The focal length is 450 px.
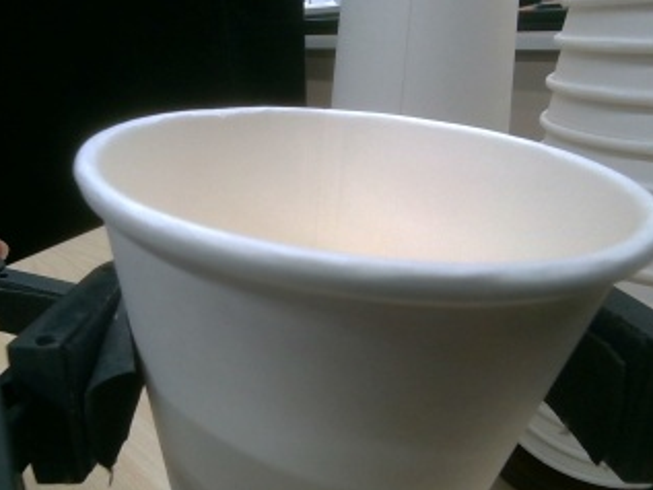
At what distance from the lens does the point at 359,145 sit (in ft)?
0.393

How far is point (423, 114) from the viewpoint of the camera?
0.176 metres

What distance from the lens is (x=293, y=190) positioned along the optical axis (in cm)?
11.9

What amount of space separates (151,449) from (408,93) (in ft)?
0.726

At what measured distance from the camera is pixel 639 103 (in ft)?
0.462

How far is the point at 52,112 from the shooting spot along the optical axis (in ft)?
3.135

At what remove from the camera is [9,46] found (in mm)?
856

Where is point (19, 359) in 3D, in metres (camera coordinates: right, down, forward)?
(-0.042, 0.016, 0.057)

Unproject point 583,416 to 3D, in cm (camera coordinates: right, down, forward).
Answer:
(4.5, 3.0, 8.1)

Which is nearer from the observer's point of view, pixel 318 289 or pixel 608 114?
pixel 318 289

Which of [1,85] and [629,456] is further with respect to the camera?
[1,85]

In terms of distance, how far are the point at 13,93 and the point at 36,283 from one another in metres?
0.973

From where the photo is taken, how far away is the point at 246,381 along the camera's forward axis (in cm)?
5.2

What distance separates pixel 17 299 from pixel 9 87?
0.975 meters

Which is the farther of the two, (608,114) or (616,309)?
(608,114)

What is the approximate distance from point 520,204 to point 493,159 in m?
0.013

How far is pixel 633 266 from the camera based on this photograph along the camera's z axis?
0.051 metres
